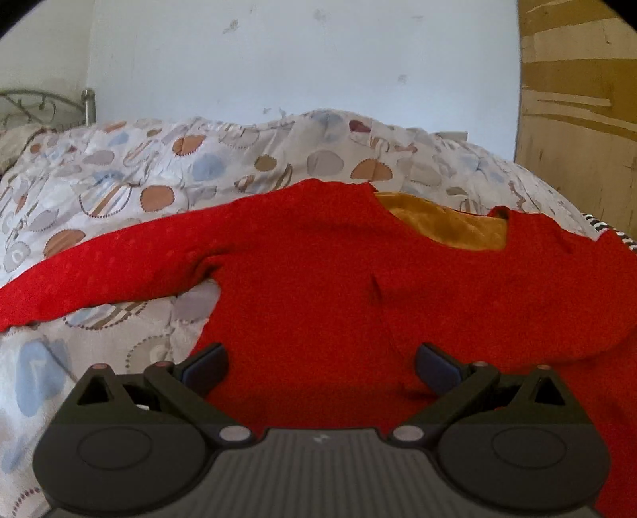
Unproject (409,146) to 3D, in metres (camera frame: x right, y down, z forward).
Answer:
(0.154, -0.233, 0.477)

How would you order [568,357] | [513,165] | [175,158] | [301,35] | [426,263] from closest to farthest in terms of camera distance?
[568,357], [426,263], [175,158], [513,165], [301,35]

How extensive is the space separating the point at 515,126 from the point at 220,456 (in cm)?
161.4

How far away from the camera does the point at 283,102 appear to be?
1159 millimetres

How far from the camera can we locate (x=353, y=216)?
26.7 centimetres

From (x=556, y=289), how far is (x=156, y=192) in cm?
48.1

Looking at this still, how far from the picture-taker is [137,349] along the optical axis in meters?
0.159

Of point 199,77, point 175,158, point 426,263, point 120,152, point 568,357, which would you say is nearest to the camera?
point 568,357

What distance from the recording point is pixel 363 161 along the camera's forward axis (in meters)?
0.417

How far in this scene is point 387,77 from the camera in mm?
1067

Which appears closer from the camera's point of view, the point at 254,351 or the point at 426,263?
the point at 254,351

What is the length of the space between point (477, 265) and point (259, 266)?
17.6cm

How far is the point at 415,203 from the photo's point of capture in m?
0.297

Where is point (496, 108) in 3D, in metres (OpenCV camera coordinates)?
(0.824, -0.799, 1.062)

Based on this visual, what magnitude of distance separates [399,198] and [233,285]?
0.195 meters

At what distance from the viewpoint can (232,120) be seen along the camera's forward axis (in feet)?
3.961

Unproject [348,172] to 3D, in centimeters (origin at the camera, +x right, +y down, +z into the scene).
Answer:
(3.6, -14.7, 39.9)

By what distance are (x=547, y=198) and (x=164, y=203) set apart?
618 mm

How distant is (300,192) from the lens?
28.8cm

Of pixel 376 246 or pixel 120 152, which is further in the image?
pixel 120 152

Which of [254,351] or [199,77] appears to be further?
[199,77]

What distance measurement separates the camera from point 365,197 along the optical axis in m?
0.289

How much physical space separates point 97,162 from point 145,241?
348mm
